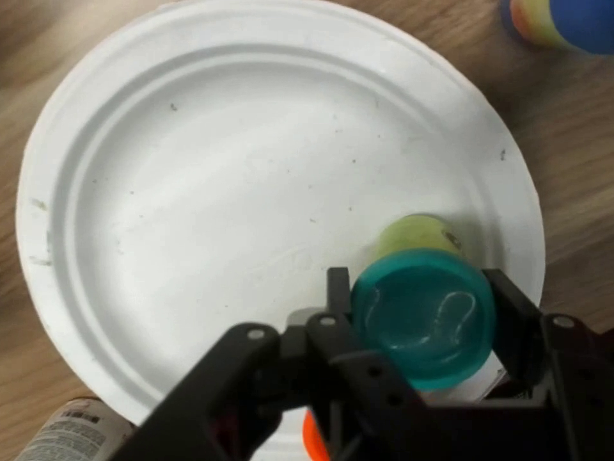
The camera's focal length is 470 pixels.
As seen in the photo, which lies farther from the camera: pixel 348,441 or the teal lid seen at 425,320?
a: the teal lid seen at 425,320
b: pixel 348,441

a

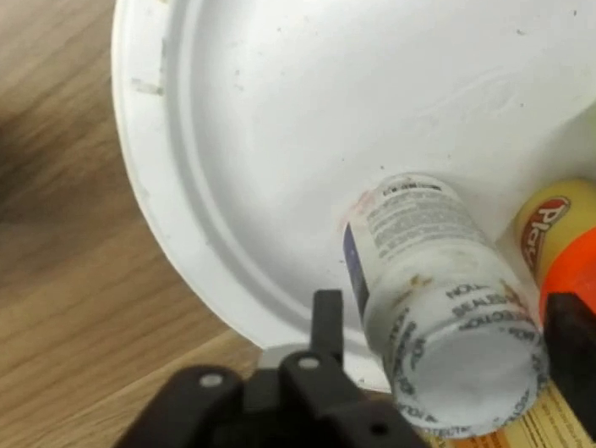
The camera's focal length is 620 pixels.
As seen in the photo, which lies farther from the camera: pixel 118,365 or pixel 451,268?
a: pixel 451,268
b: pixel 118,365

b

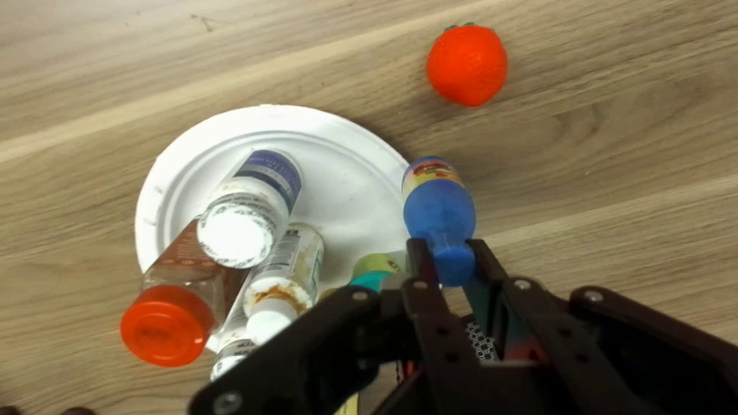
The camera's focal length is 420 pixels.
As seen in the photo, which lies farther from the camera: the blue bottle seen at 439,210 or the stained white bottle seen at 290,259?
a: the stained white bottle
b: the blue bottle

a

